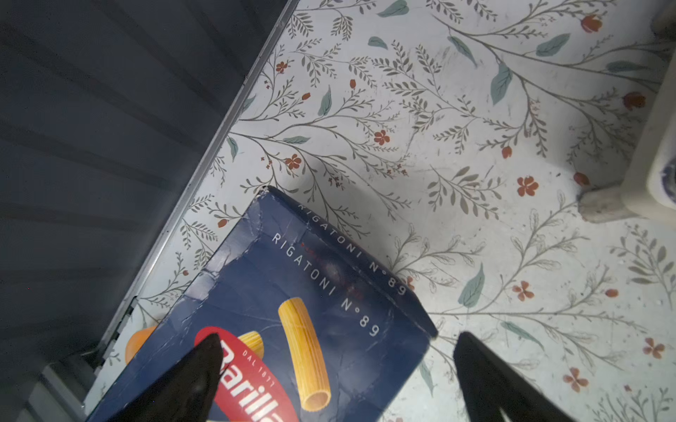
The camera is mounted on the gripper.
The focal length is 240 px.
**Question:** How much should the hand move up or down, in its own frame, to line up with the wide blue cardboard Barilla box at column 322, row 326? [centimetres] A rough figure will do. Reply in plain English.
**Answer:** Shift 4 cm down.

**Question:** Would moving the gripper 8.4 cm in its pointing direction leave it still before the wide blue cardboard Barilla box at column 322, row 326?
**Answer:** no

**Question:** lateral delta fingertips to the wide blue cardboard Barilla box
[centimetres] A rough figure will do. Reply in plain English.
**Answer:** It's 1 cm left.

